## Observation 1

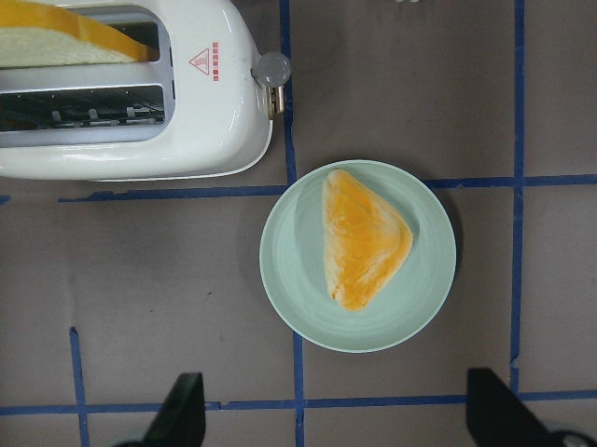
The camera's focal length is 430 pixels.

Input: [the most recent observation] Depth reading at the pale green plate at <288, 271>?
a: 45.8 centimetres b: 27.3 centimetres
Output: a
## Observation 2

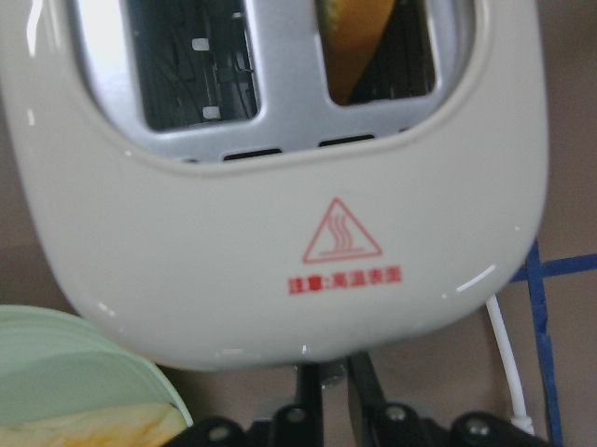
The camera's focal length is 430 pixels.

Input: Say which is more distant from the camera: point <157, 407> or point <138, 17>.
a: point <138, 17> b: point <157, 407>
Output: b
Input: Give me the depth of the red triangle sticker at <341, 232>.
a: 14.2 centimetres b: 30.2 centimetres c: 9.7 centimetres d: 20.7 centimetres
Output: c
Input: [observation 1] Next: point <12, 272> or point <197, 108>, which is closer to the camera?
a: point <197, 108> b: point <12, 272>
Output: a
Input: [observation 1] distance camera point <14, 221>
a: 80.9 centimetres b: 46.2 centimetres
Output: b
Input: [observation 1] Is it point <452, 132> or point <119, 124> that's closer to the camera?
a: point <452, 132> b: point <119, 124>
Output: b
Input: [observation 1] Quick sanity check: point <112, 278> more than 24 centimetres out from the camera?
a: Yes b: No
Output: a
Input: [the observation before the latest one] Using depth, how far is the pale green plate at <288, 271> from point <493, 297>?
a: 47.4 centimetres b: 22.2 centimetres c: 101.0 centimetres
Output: b
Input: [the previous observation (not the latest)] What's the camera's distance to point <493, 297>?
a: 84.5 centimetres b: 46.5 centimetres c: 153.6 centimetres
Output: b
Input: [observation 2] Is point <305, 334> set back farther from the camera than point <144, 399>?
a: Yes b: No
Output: b
